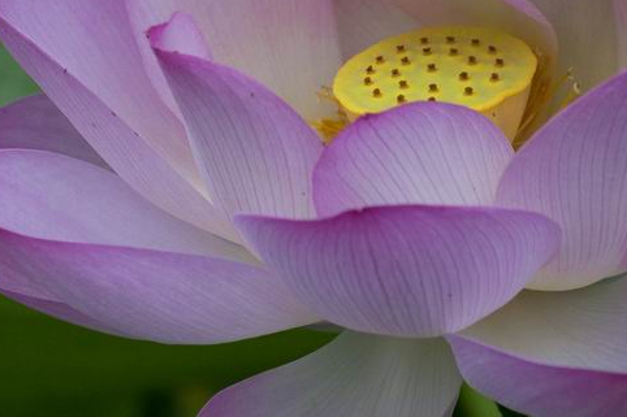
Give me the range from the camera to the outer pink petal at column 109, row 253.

The outer pink petal at column 109, row 253 sits about 529 mm away.

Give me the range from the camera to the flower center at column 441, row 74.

The flower center at column 441, row 74 sits about 603 mm away.

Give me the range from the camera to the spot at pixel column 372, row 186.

The spot at pixel column 372, row 186 sits about 530 mm away.

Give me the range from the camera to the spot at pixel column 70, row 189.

The spot at pixel column 70, row 189 sits about 582 mm away.

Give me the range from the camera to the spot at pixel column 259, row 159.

The spot at pixel column 259, row 159 sits about 547 mm away.

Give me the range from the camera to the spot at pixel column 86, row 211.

The spot at pixel column 86, row 211 sits about 582 mm away.

